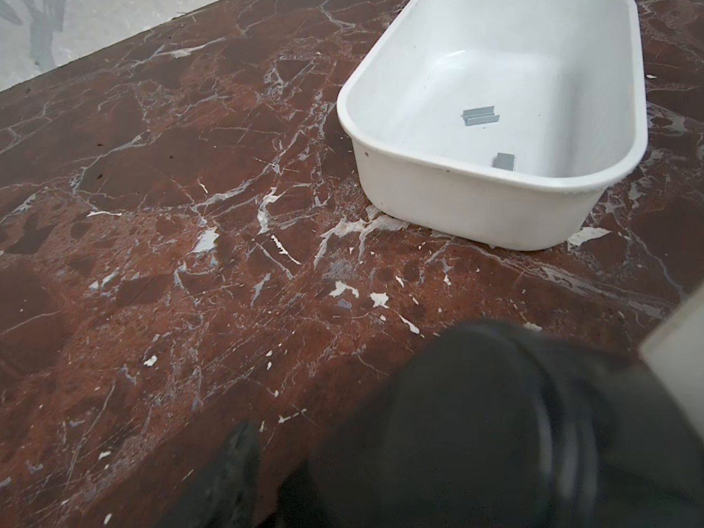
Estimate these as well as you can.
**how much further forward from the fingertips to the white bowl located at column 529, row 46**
0.311 m ahead.

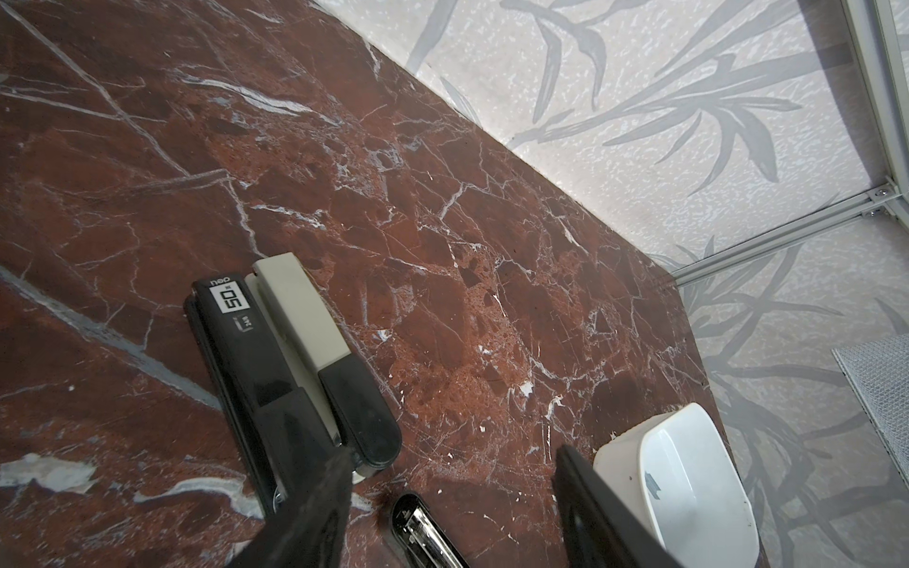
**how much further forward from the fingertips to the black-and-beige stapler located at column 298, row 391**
0.070 m ahead.

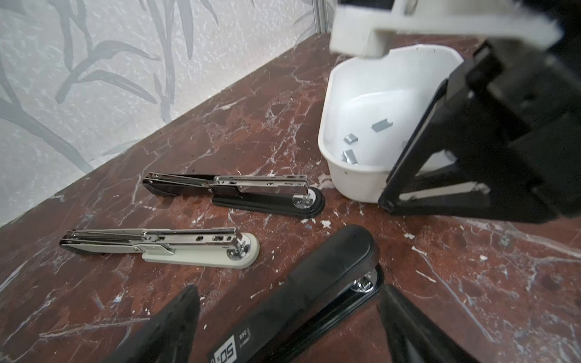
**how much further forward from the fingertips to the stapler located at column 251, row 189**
0.165 m ahead.

